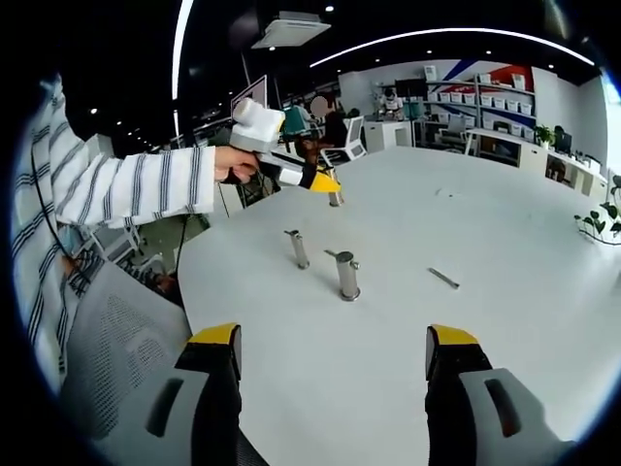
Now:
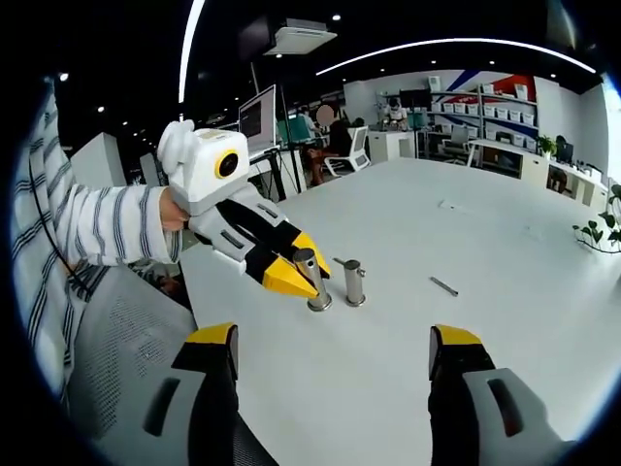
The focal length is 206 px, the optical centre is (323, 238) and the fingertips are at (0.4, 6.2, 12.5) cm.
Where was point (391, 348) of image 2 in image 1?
[387, 344]
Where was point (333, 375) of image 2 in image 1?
[328, 372]
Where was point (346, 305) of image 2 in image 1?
[340, 299]
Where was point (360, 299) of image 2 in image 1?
[355, 293]
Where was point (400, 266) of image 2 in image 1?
[396, 257]
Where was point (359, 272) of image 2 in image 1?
[352, 264]
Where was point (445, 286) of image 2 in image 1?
[445, 278]
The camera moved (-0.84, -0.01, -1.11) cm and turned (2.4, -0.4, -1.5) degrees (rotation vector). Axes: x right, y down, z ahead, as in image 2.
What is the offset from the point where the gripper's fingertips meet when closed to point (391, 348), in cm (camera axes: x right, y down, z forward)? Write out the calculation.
Same point in image 1: (387, 344)
Lens distortion: too large to triangulate
Estimated depth ≈ 19.7 cm
Right of the camera ≈ 7.6 cm
Down from the camera ≈ 12.2 cm
From the fingertips = (right, down, depth) - fingertips = (7.6, 12.2, 19.7) - (0.4, 6.2, 12.5) = (7.2, 6.0, 7.2) cm
Between the fingers? no
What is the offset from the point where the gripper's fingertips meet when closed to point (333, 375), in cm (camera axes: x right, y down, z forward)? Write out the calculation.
Same point in image 1: (328, 372)
Lens distortion: too large to triangulate
Estimated depth ≈ 18.1 cm
Right of the camera ≈ 1.0 cm
Down from the camera ≈ 14.3 cm
From the fingertips = (right, down, depth) - fingertips = (1.0, 14.3, 18.1) - (0.4, 6.2, 12.5) = (0.6, 8.1, 5.6) cm
Between the fingers? no
